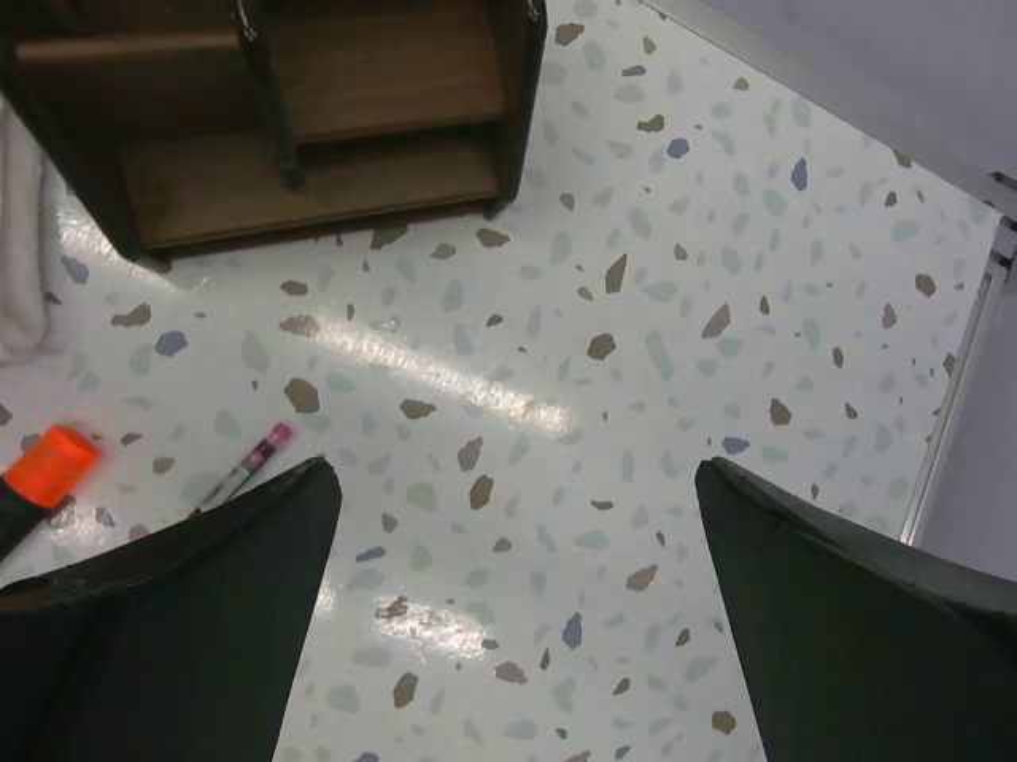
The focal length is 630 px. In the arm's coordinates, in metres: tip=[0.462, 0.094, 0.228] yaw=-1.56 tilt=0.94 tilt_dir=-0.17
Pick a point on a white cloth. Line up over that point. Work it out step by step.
White cloth: pixel (23, 310)
Spot straight below the gripper: (428, 437)
Gap right in the image ~ -0.192 m
Gap up in the image ~ 0.060 m
Image right, in the arm's axes = (cos(yaw), sin(yaw)) = (cos(-1.56), sin(-1.56)) = (0.011, -1.000)
Image up, in the arm's axes = (-sin(yaw), cos(yaw)) = (1.000, 0.011)
Move = gap right * image right + gap up * image up = -0.192 * (0.011, -1.000) + 0.060 * (1.000, 0.011) = (0.058, 0.193) m
New position = tip + move = (0.462, 0.094) + (0.058, 0.193) = (0.520, 0.287) m
Length of the move = sqrt(0.058**2 + 0.193**2) = 0.202 m
Lined up to begin with (within 0.02 m)? 0.202 >= 0.02, so no
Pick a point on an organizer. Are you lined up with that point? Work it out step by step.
Organizer: pixel (207, 126)
Spot straight below the gripper: (428, 437)
Gap right in the image ~ -0.105 m
Gap up in the image ~ 0.137 m
Image right, in the arm's axes = (cos(yaw), sin(yaw)) = (cos(-1.56), sin(-1.56)) = (0.011, -1.000)
Image up, in the arm's axes = (-sin(yaw), cos(yaw)) = (1.000, 0.011)
Move = gap right * image right + gap up * image up = -0.105 * (0.011, -1.000) + 0.137 * (1.000, 0.011) = (0.136, 0.107) m
New position = tip + move = (0.462, 0.094) + (0.136, 0.107) = (0.598, 0.201) m
Length of the move = sqrt(0.136**2 + 0.107**2) = 0.173 m
Lined up (within 0.02 m)? 0.173 >= 0.02, so no
